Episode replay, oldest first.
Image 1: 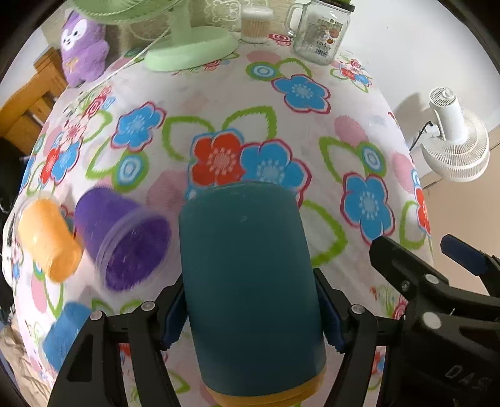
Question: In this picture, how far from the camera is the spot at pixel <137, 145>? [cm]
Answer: 17.9cm.

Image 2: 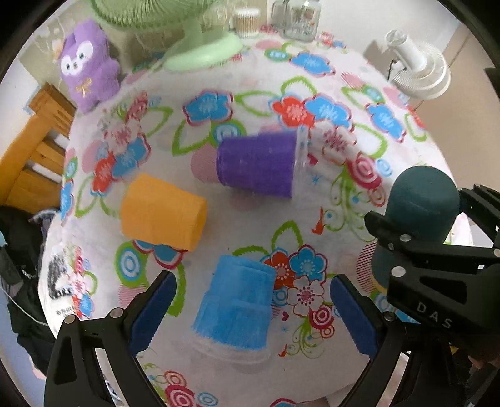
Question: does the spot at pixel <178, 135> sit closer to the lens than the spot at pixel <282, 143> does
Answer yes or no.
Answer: No.

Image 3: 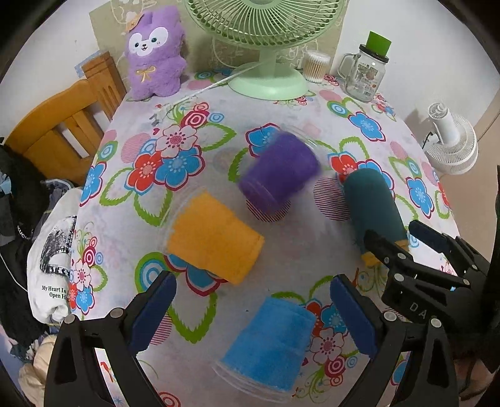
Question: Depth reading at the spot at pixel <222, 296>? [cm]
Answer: 18.6cm.

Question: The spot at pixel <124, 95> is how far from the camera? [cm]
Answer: 33.5cm.

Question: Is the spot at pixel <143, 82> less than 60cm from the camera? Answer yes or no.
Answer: Yes.

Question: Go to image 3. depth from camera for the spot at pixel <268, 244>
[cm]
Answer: 20.8cm.

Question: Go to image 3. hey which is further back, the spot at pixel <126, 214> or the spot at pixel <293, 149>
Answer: The spot at pixel <126, 214>.

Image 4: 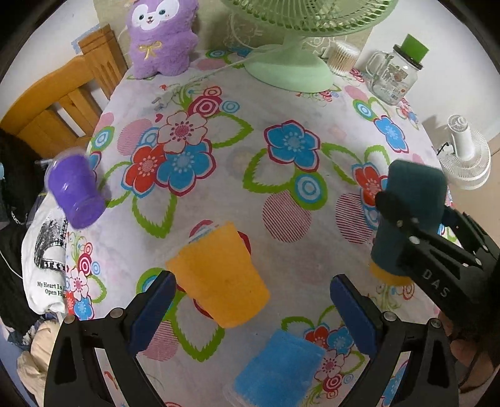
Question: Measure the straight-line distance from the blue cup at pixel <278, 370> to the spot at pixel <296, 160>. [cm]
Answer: 22.1cm.

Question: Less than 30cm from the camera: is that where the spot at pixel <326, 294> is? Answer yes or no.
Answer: Yes.

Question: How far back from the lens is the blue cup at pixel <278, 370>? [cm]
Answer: 11.5cm.

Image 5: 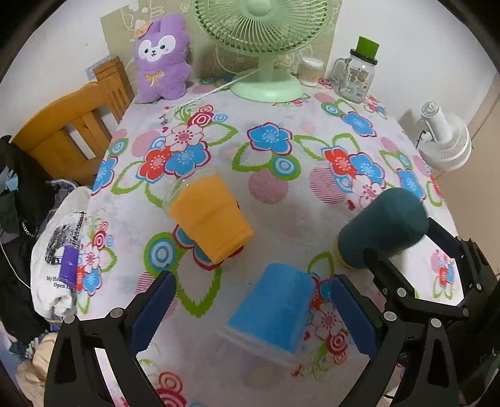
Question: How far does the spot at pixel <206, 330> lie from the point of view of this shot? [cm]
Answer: 17.7cm.

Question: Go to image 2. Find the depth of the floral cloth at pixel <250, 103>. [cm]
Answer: 23.8cm.

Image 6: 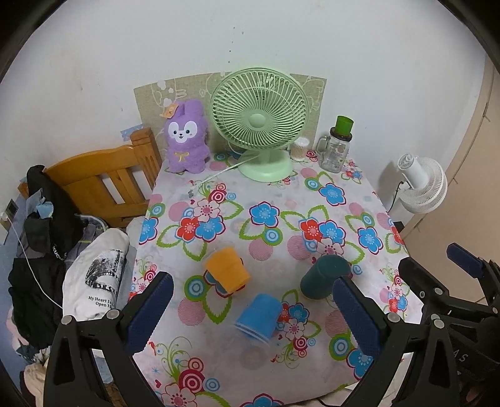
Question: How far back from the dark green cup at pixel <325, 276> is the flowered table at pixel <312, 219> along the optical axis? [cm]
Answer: 19.9cm.

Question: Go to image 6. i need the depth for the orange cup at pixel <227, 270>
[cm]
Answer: 33.1cm.

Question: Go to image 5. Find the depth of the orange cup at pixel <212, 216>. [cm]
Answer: 17.2cm.

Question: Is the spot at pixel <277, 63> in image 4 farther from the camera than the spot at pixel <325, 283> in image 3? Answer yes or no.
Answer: Yes.

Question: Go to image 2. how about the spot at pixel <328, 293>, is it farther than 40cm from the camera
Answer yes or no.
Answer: No.

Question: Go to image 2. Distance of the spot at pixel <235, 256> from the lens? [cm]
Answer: 15.1cm.

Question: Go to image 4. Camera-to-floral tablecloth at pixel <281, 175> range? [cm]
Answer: 21.5cm.

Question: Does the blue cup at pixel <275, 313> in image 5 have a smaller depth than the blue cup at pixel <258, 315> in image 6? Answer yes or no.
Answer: Yes.

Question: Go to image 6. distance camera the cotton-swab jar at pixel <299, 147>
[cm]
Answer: 57.9cm.

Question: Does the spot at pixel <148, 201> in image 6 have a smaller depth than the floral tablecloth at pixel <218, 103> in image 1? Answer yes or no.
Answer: No.

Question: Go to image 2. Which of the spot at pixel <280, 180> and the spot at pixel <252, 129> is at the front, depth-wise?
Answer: The spot at pixel <280, 180>.

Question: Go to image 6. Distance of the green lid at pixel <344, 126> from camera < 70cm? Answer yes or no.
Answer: Yes.

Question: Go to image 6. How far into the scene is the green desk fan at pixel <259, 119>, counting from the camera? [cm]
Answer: 35.3cm.

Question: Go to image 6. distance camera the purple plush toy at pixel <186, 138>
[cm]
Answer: 49.0cm.

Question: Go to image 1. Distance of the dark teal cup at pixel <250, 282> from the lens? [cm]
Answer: 7.3cm.

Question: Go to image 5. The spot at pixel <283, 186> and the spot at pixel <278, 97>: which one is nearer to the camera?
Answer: The spot at pixel <283, 186>.

